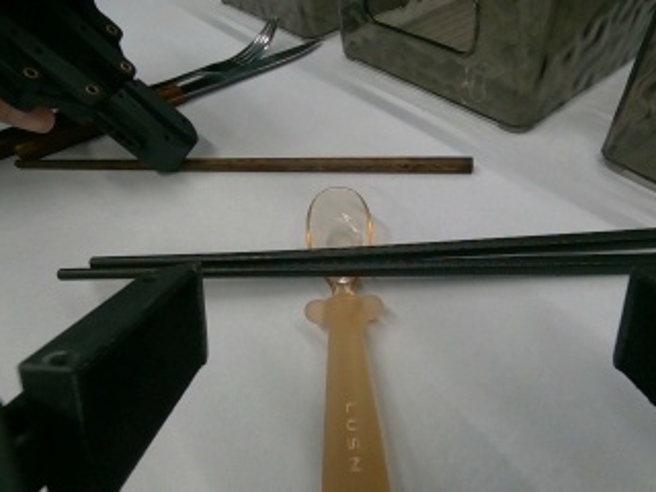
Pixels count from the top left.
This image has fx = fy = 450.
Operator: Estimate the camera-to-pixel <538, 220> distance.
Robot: The camera is 18.0 centimeters from pixel <538, 220>.
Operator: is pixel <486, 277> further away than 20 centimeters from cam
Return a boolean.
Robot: false
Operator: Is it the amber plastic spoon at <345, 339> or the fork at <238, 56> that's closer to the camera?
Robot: The amber plastic spoon is the nearer one.
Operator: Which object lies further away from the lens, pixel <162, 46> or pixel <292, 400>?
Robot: Looks like pixel <162, 46>.
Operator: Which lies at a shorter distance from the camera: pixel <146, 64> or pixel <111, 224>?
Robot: Pixel <111, 224> is nearer the lens.
